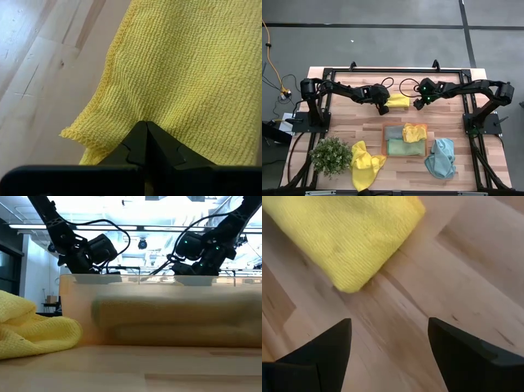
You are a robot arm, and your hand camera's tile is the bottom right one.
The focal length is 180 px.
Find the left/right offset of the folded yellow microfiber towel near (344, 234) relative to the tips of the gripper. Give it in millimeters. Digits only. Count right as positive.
-32

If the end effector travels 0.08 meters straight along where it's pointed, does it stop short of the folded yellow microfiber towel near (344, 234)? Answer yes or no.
No

